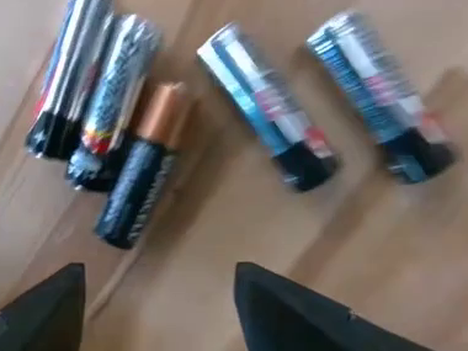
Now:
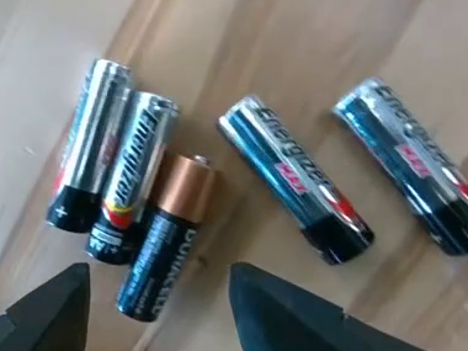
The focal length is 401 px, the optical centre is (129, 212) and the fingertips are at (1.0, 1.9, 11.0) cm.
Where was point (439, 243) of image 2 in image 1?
[396, 171]
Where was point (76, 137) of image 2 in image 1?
[58, 62]
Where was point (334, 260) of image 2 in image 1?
[300, 188]
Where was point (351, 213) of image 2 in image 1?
[319, 141]
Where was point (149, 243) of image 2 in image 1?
[127, 170]
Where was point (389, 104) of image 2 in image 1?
[361, 34]
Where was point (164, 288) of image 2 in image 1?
[140, 215]
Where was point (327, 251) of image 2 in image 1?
[294, 179]
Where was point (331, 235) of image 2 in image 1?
[300, 161]
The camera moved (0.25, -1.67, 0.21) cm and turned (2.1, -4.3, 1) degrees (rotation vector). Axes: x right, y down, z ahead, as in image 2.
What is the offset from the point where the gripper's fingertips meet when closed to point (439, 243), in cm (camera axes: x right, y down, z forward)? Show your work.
In image 1: (396, 171)
Lens distortion: small
Without the rotation = (396, 171) rotated by (-2.1, 4.3, -1) degrees = (440, 179)
Shift in y = 179 - 243 = -64 px
Pixels from centre = 179 - 212 = -33 px
Depth = (focal length * move down - pixels from centre * move ahead) / shift = (401 * (-1.67) - (-33) * 0.21) / (-64) = (-669.67 - (-6.93)) / (-64) = -662.74 / (-64) = 10.4 cm
Right of the camera ≈ 8.2 cm
Down from the camera ≈ 0.8 cm
From the fingertips = (right, down, depth) - fingertips = (8.2, 0.8, 10.4) - (1.0, 1.9, 11.0) = (7.2, -1.1, -0.6) cm
Is that point where the fingertips would close? no
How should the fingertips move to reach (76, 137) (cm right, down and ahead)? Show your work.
In image 1: (58, 62)
Lens distortion: small
Without the rotation = (58, 62) rotated by (-2.1, 4.3, -1) degrees = (87, 81)
Shift in y = 81 - 137 = -56 px
Pixels from centre = 81 - 212 = -131 px
Depth = (focal length * move down - pixels from centre * move ahead) / shift = (401 * (-1.67) - (-131) * 0.21) / (-56) = (-669.67 - (-27.51)) / (-56) = -642.16 / (-56) = 11.5 cm
Right of the camera = (x - centre x) * depth / focal length = (76 - 129) * 11.5 / 401 = -1.5 cm
Down from the camera = (y - centre y) * depth / focal length = (137 - 212) * 11.5 / 401 = -2.2 cm
From the fingertips = (right, down, depth) - fingertips = (-1.5, -2.2, 11.5) - (1.0, 1.9, 11.0) = (-2.5, -4.1, 0.5) cm
Is that point where the fingertips would close? no
